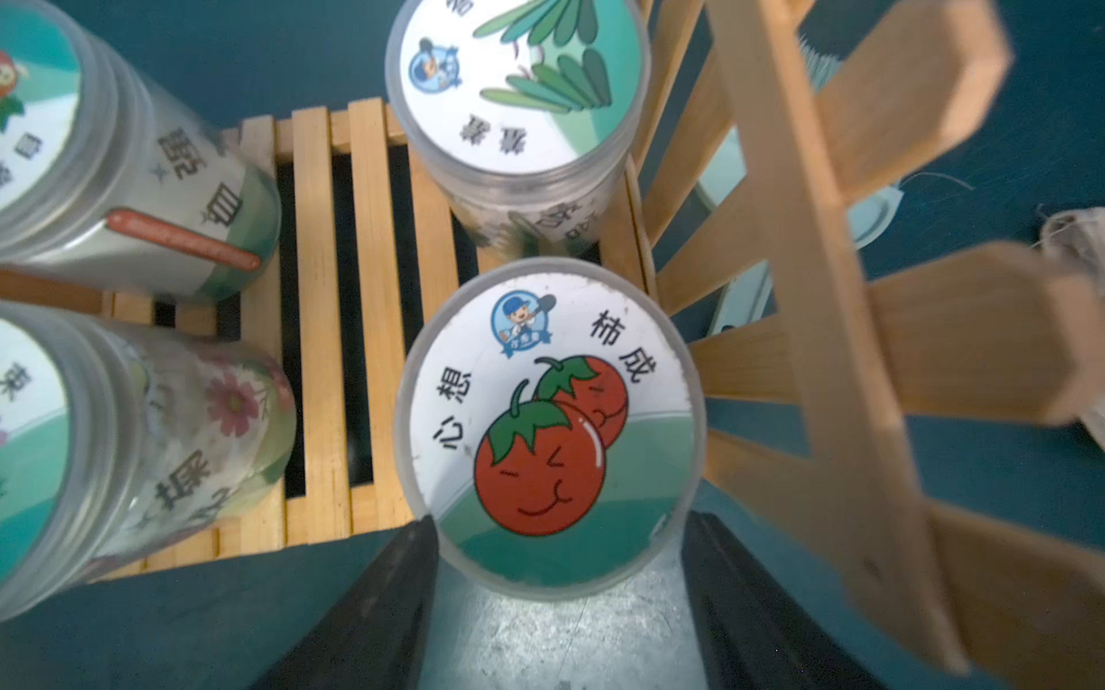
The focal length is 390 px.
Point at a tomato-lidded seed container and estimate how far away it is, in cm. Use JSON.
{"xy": [550, 413], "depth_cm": 10.6}
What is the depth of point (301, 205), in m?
0.21
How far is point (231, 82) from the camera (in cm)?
24.1
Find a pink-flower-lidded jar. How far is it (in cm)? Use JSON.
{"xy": [147, 420], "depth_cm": 11.8}
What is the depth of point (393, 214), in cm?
22.1
